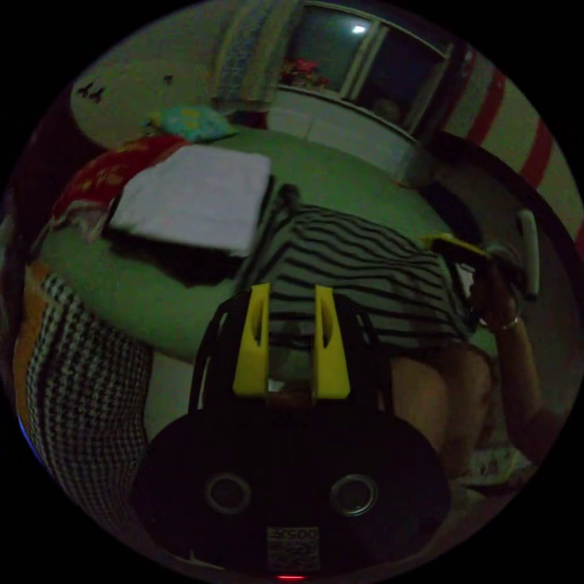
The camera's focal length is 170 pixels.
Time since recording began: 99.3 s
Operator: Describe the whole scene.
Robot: A dim, wide-angle view shows a bedroom with clothes and fabrics laid out on a green bed, and a window behind it. A person's bare legs and arm are visible on the right. A black gripper with two yellow fingers is in the foreground.
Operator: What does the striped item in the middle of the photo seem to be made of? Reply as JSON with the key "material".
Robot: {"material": "fabric"}
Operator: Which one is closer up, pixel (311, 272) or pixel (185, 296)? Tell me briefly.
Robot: Should be pixel (185, 296).
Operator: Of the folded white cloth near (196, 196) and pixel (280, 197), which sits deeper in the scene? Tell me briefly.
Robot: The more distant is pixel (280, 197).
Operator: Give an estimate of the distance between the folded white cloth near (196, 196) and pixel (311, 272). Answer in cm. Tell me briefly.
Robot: That's roughly 31.9 cm.
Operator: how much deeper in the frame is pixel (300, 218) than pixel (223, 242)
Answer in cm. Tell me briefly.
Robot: Roughly 17.9 cm.
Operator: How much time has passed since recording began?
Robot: 99.3 s
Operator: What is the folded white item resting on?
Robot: It is on top of a darker folded cloth on the bed.
